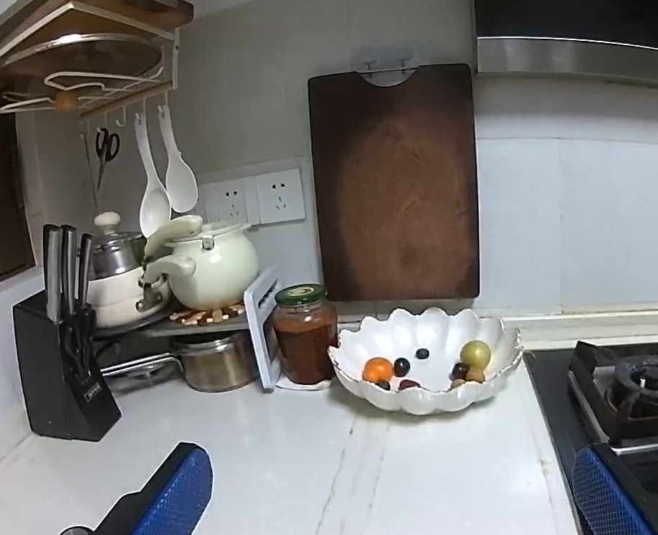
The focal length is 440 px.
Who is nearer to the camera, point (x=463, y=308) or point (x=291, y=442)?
The nearer one is point (x=291, y=442).
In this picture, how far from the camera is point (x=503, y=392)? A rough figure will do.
It's roughly 57 centimeters from the lens.
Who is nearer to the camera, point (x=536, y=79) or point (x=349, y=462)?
Point (x=349, y=462) is closer.
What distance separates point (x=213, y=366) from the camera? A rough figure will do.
It's 69 centimeters away.
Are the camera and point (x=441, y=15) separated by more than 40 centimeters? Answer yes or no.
Yes.
